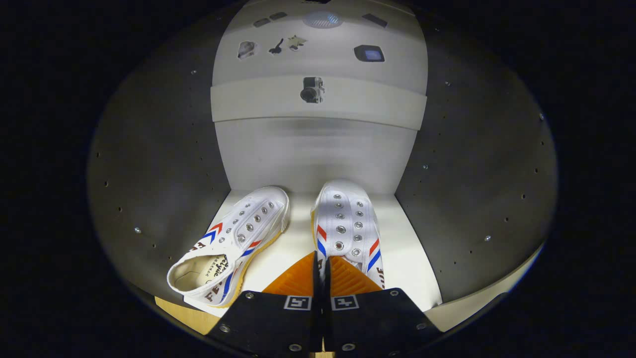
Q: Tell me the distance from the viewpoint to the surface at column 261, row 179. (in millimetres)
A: About 284 mm
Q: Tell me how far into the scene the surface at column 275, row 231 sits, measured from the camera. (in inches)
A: About 7.8 in
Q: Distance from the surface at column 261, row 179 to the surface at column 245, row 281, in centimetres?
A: About 20.1 cm
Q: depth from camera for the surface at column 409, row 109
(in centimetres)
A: About 19.9 cm
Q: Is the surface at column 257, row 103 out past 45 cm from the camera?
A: No
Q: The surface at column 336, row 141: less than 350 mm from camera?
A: Yes
